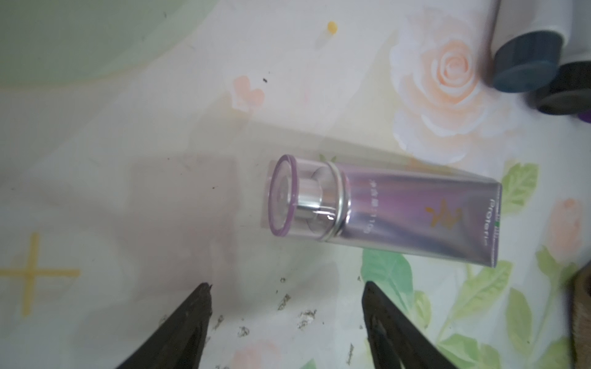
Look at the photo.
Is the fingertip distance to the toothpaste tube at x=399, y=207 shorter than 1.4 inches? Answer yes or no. no
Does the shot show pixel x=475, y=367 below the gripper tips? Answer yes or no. yes
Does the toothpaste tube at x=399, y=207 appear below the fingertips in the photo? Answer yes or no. no
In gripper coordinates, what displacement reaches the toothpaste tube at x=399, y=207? right by 2.0 inches, up by 1.3 inches, forward by 0.7 inches
